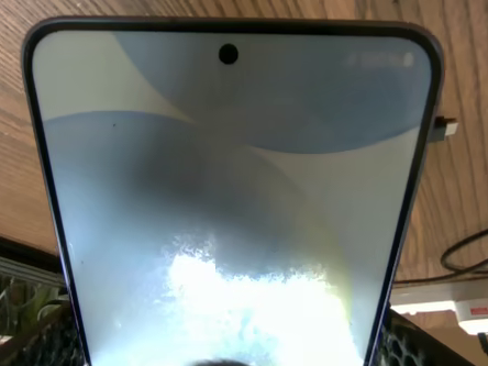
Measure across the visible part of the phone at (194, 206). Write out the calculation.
Real size ≈ 6.9 cm
Opposite edges: (51, 205), (410, 209)
Apparent size = sqrt((410 - 51)^2 + (209 - 205)^2) = 359 px
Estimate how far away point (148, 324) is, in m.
0.085
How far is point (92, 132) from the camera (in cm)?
6.2
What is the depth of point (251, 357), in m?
0.090
